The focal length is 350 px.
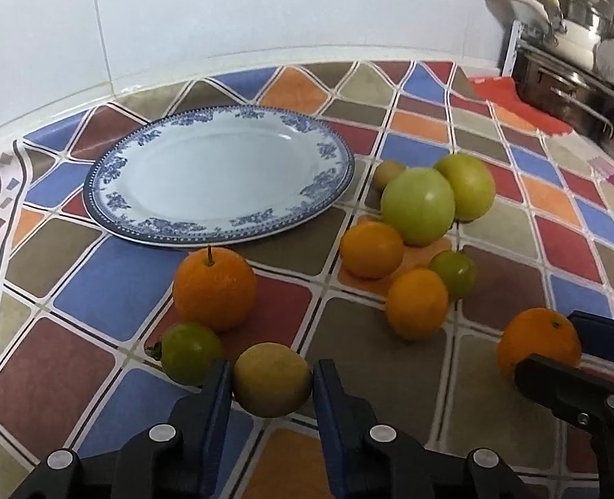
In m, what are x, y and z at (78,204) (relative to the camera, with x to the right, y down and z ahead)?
(-0.186, -0.041, 0.239)

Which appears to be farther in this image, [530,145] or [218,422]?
[530,145]

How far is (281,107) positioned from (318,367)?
0.335m

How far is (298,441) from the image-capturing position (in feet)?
0.422

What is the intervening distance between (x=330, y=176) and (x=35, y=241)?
23.2 centimetres

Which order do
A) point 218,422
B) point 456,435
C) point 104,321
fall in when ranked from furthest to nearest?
point 104,321 > point 456,435 > point 218,422

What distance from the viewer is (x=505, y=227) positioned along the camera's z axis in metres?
0.246

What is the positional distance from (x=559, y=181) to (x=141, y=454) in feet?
1.475

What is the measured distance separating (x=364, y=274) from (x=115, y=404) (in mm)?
144

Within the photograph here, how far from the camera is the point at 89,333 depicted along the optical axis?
0.156m

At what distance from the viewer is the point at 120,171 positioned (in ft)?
0.848

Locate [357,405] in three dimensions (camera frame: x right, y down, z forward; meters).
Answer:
(0.015, 0.044, 0.091)

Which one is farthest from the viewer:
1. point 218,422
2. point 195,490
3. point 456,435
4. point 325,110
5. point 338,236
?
point 325,110

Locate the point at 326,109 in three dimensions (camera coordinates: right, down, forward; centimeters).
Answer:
(2.6, -16.4, 38.3)

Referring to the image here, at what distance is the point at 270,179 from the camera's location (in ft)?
0.854

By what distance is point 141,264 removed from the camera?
0.194m

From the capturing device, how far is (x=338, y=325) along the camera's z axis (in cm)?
17.3

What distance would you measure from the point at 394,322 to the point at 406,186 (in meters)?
0.087

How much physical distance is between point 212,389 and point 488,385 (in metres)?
0.137

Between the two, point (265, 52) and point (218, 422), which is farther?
point (265, 52)

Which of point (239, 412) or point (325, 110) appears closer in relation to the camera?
point (239, 412)

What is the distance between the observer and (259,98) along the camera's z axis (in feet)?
1.235

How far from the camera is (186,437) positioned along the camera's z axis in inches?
2.93
